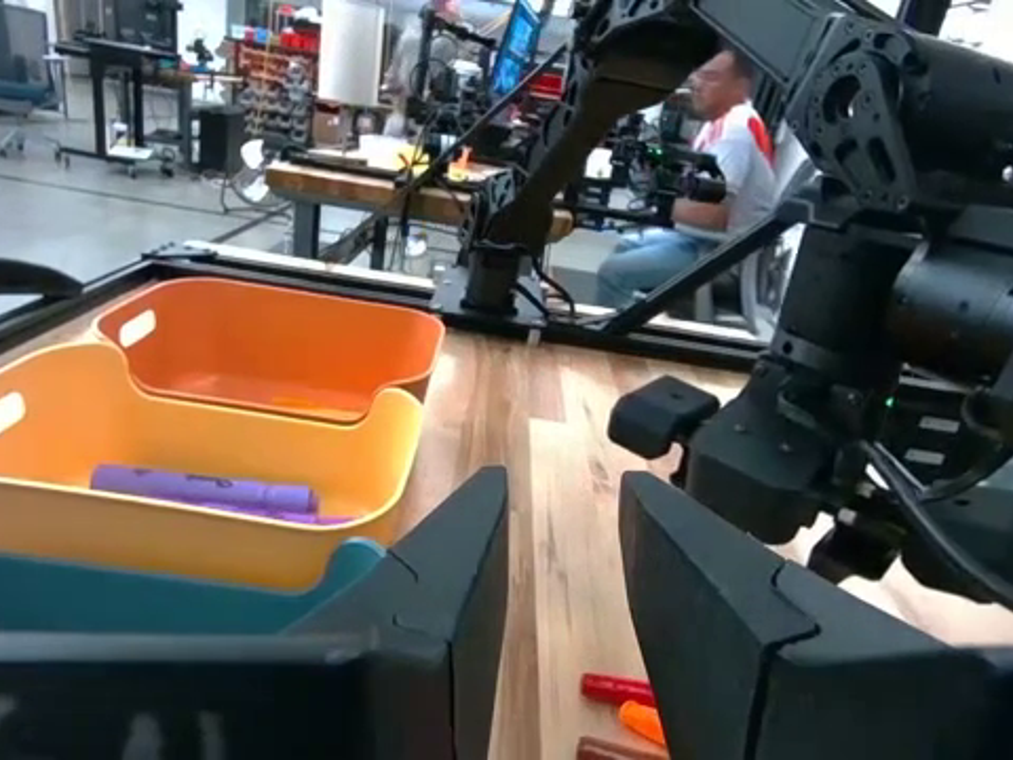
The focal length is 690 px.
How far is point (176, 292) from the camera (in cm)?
52.2
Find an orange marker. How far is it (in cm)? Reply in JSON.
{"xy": [634, 720], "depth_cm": 30.4}
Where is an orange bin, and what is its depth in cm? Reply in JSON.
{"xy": [250, 347], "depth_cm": 55.7}
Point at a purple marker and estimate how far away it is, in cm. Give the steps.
Location: (260, 497)
Edges: (91, 479), (318, 505)
Size in the image = √((318 − 91)² + (505 − 479)²) = 228 px
Real size ≈ 11.4 cm
Distance = focal length × real size / size in the image = 690 × 11.4 / 228 = 34.5 cm
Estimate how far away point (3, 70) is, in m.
4.011
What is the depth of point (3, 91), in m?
4.005
